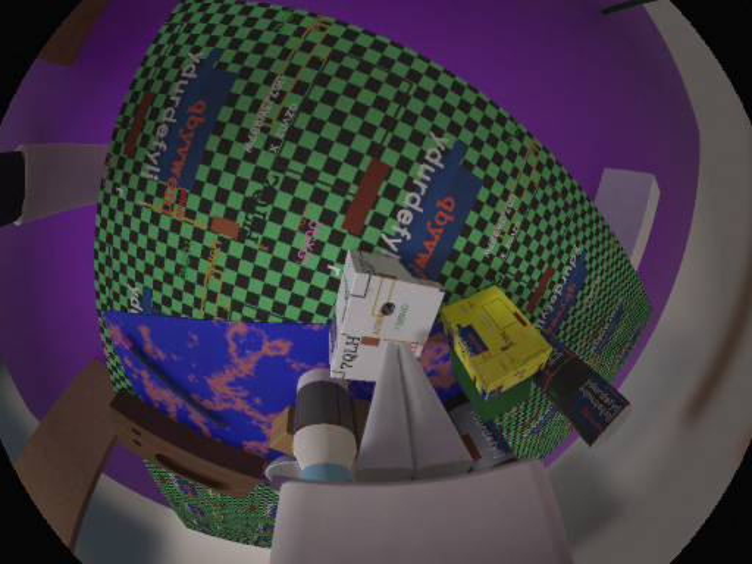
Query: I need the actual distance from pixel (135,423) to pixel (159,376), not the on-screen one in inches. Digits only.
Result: 3.3
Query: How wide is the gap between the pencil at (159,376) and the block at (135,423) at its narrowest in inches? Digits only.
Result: 1.7
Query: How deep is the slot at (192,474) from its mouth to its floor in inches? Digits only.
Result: 0.5
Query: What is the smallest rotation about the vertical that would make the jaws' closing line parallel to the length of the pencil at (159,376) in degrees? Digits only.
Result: 56
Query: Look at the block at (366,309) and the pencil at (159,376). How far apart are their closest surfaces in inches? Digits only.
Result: 6.3
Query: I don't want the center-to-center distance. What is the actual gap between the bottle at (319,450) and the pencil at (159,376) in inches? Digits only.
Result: 4.0
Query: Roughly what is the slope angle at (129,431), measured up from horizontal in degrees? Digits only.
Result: 2
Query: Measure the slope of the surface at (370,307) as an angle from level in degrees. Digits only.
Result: 0
